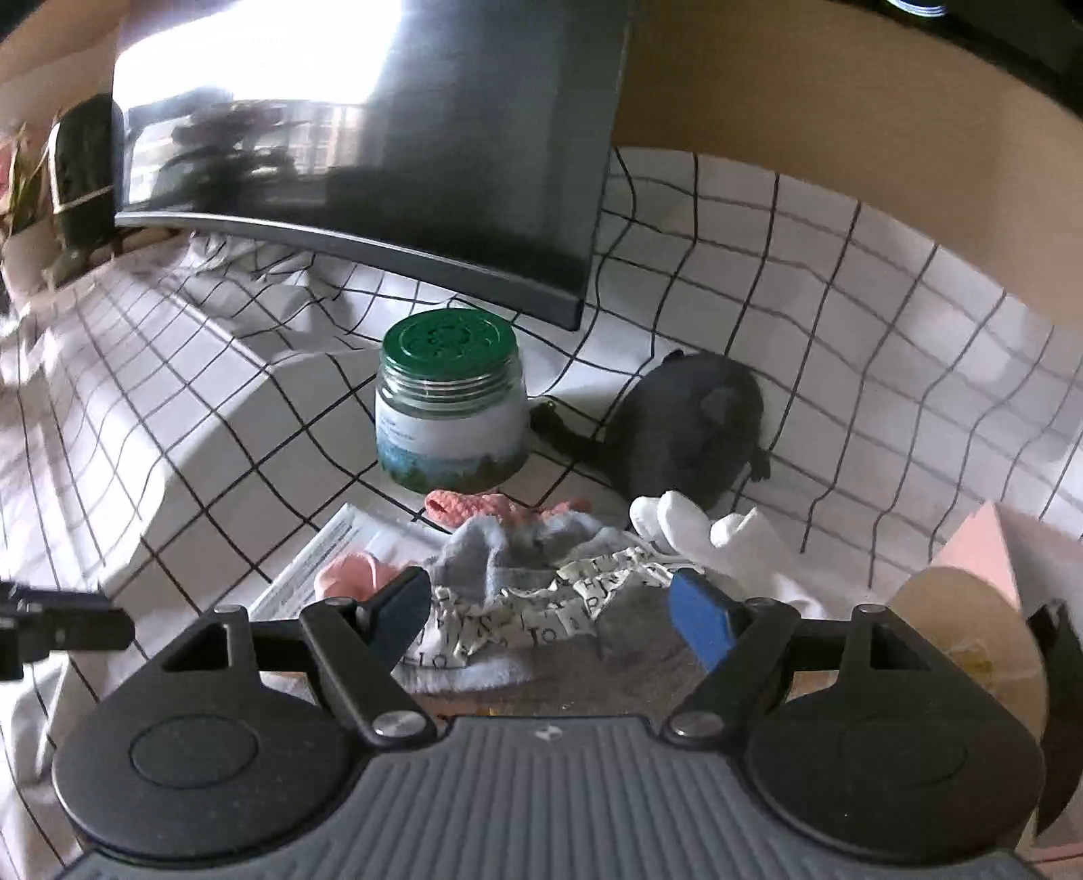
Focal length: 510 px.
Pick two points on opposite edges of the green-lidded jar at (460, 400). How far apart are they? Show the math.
Real size ≈ 7.2 cm
Edge pixels: (376, 400), (526, 400)
Size in the image = 526 - 376 = 150 px
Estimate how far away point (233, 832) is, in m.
0.032
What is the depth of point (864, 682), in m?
0.058
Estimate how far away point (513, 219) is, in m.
0.221
